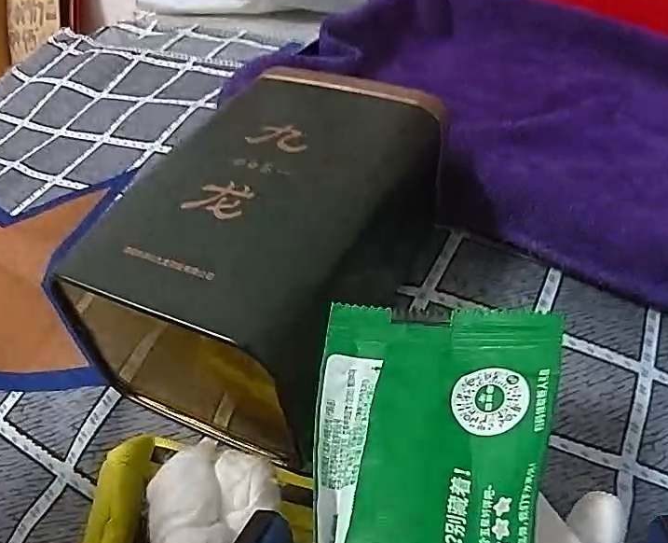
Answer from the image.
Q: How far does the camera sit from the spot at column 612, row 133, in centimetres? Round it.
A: Roughly 27cm.
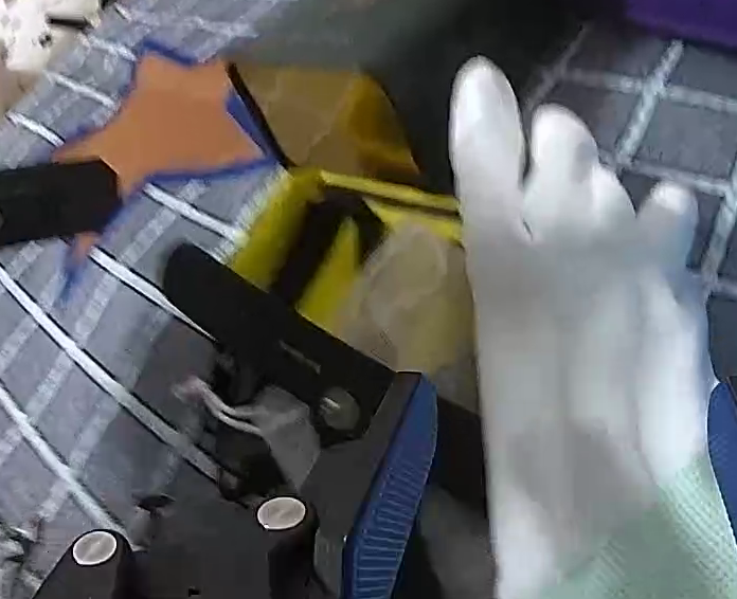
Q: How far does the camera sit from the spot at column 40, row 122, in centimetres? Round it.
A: Roughly 38cm.
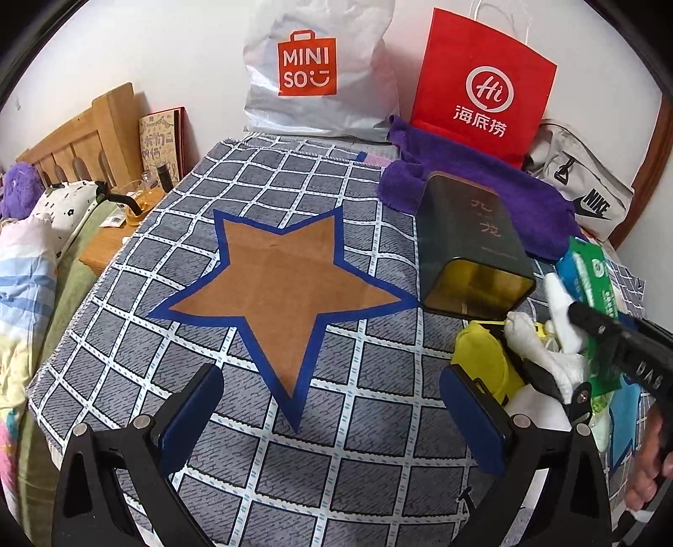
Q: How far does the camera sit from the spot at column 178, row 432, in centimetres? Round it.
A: Roughly 6cm.
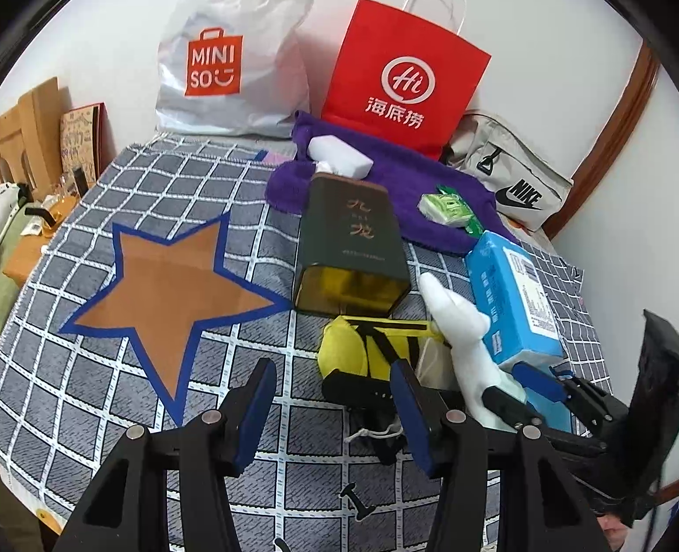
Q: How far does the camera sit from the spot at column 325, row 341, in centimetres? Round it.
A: Roughly 19cm.
